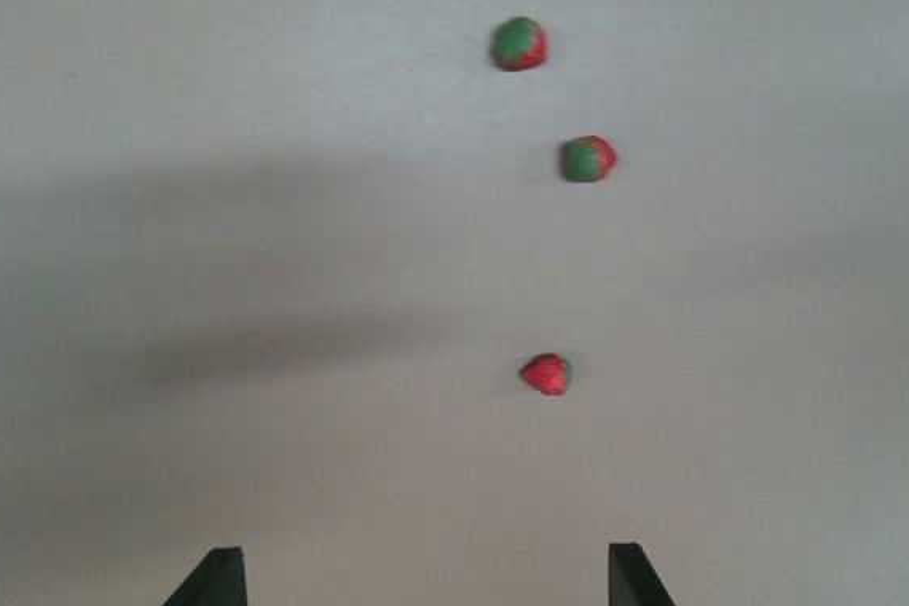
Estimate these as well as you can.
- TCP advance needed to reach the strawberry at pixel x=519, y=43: 25.2 centimeters
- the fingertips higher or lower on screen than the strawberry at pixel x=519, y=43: lower
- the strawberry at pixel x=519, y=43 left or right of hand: right
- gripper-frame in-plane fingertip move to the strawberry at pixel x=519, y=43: 4.5 centimeters right, 21.3 centimeters up
